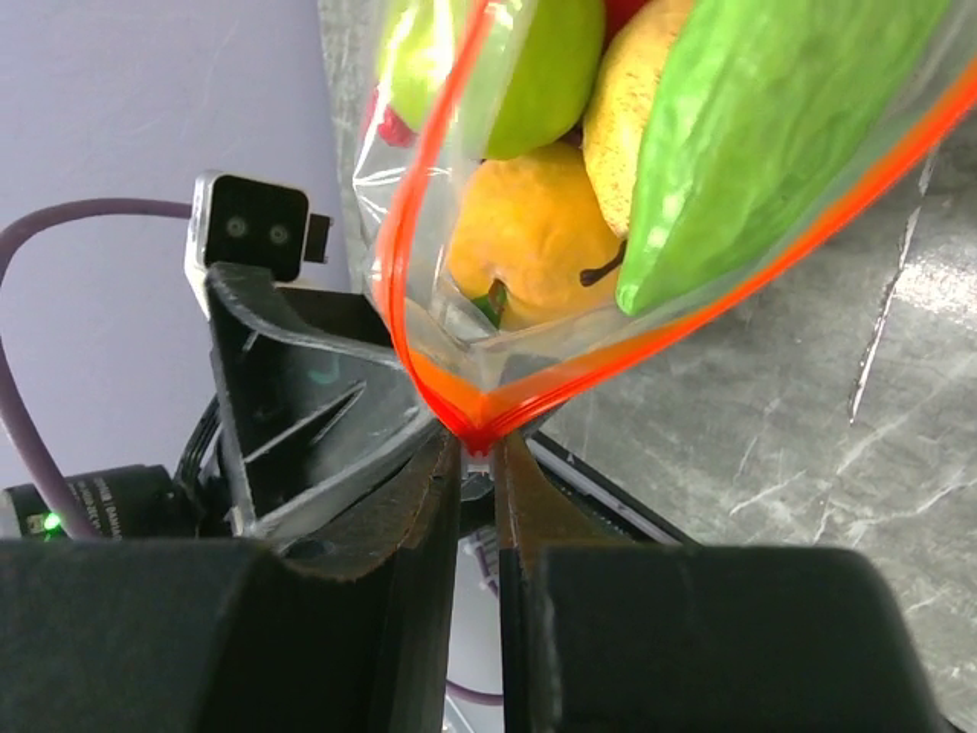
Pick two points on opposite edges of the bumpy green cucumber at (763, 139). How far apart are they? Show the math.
True size ≈ 4.6 cm
Opposite edges: (664, 69), (827, 185)
Size in the image = sqrt((827 - 664)^2 + (185 - 69)^2) = 200 px
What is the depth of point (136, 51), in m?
0.484
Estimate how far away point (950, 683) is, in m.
0.232
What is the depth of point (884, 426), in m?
0.226
